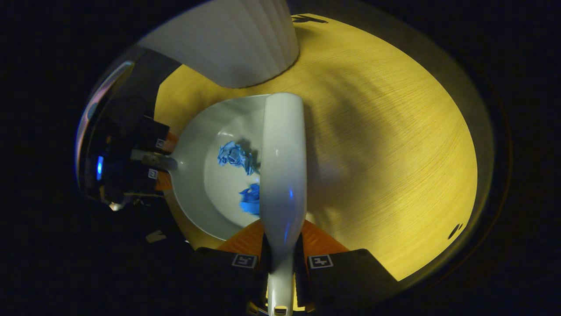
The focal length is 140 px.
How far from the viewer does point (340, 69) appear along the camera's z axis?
6.29 inches

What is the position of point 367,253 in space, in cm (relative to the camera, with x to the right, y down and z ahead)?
(5.6, 6.7, 5.9)

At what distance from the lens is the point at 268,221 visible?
3.69 inches

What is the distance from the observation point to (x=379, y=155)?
0.507ft

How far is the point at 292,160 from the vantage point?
0.102 metres

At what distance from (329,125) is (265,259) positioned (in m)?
0.176

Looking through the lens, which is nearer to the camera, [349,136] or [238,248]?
[238,248]

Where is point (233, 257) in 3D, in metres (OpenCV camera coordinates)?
(-0.029, 0.065, 0.061)

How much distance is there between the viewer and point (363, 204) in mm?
161

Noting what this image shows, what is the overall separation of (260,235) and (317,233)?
0.049 metres

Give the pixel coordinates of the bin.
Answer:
(232, 39)

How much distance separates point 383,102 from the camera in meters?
0.147

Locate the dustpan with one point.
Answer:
(206, 175)

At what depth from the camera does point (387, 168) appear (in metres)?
0.153

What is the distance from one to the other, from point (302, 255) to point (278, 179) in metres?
0.064

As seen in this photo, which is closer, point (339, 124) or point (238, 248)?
point (238, 248)

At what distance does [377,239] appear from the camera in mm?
155
